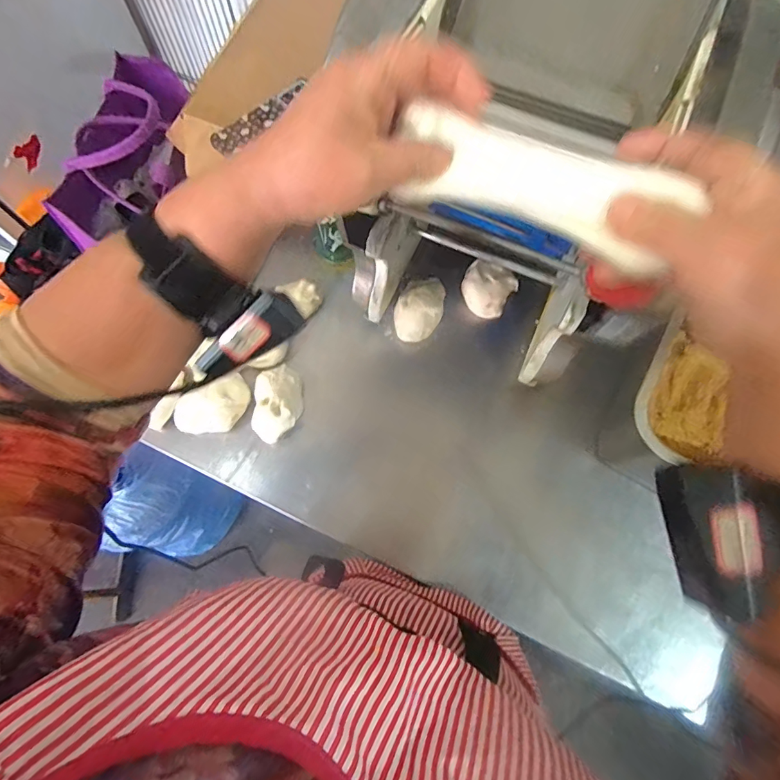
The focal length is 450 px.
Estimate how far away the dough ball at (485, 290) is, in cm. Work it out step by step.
Endpoints: (501, 266), (471, 313)
True span ≈ 7.7 cm
Span in pixels = √((501 − 471)² + (313 − 266)²) = 56 px
Distance from the camera = focal length × true span / span in pixels = 450 × 7.7 / 56 = 61.9 cm
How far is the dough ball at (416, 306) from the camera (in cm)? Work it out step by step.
Endpoints: (418, 280), (418, 343)
True span ≈ 8.7 cm
Span in pixels = 343 − 280 = 63 px
Distance from the camera = focal length × true span / span in pixels = 450 × 8.7 / 63 = 62.1 cm
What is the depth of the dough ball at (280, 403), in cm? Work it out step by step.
Endpoints: (281, 364), (274, 444)
True span ≈ 10.2 cm
Span in pixels = √((281 − 274)² + (444 − 364)²) = 80 px
Distance from the camera = focal length × true span / span in pixels = 450 × 10.2 / 80 = 57.4 cm
